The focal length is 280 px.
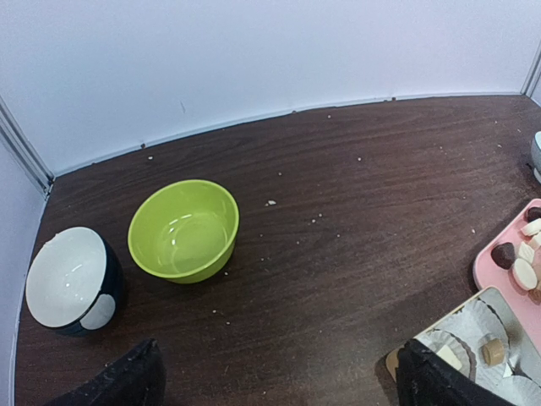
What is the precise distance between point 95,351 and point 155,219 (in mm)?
159

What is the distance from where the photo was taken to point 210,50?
36.8 cm

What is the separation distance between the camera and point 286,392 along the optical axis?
0.682 ft

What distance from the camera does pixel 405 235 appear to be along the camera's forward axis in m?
0.295

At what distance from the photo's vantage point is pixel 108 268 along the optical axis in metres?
0.225

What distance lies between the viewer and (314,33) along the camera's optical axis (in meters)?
0.380

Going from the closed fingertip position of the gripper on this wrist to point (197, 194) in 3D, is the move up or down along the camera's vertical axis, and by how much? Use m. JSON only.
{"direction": "up", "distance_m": 0.072}

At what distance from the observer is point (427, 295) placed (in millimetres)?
251

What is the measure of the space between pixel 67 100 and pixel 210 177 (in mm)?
286

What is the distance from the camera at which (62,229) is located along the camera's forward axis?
333 mm

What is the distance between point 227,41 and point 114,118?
0.224 m

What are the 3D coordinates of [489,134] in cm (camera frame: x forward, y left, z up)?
(40.4, -38.4, 13.9)

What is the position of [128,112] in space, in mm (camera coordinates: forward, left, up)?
(405, 246, 163)

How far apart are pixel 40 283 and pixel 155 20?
363 mm

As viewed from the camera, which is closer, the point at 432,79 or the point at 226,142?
the point at 226,142

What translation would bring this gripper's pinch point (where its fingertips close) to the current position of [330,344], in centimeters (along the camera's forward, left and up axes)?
(13.9, -4.6, -6.6)

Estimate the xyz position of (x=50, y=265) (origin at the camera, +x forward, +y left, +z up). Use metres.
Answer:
(0.238, 0.247, -0.058)

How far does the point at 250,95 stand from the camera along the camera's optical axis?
0.441 metres

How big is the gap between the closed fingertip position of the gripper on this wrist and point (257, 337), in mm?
161

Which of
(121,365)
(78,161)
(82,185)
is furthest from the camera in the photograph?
(78,161)

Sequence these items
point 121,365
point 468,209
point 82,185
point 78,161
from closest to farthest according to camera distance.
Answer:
point 121,365
point 468,209
point 82,185
point 78,161

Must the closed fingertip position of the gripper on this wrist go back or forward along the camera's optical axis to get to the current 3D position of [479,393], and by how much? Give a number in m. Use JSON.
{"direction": "back", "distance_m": 0.042}

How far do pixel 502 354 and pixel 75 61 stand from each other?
63.8 centimetres

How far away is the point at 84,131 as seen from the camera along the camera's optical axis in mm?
403

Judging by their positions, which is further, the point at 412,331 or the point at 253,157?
the point at 253,157

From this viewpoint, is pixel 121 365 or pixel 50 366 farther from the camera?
pixel 50 366

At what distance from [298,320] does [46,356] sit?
0.290 metres
